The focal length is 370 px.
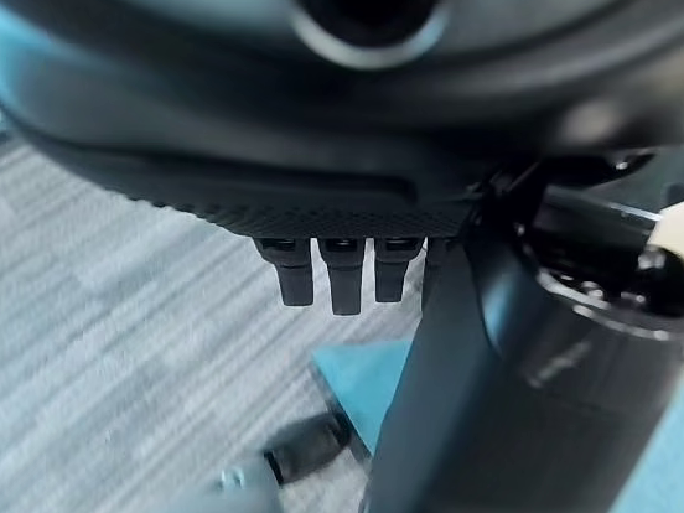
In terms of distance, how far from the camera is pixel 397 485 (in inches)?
3.20

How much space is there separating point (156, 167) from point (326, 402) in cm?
59.3

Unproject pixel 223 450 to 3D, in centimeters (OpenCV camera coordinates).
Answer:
(-17.7, 29.3, 57.4)

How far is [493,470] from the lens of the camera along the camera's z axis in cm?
6.3

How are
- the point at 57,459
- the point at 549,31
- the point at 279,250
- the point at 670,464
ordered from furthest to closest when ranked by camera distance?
the point at 57,459 > the point at 670,464 > the point at 279,250 > the point at 549,31

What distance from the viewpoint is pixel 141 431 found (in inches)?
22.71

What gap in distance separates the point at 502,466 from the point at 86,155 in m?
0.086

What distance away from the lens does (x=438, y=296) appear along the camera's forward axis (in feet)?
0.249

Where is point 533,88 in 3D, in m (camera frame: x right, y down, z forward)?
(0.025, -0.022, 0.048)

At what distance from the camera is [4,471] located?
1.807ft

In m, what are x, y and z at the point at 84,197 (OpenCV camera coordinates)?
(-0.433, -0.098, 0.694)

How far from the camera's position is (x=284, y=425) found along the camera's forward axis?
0.590 m

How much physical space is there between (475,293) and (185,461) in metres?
0.637

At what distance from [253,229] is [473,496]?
0.240 ft

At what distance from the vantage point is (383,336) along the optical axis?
0.636m

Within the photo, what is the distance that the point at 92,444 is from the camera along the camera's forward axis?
56.8 centimetres

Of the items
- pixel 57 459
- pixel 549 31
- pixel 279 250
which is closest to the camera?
pixel 549 31

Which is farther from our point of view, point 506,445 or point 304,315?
point 304,315

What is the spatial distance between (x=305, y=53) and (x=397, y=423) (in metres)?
0.078

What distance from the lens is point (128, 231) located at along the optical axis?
67.9cm

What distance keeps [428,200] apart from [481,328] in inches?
1.03

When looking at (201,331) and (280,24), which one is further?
(201,331)

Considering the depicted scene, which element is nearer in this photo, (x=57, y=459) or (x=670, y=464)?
(x=670, y=464)
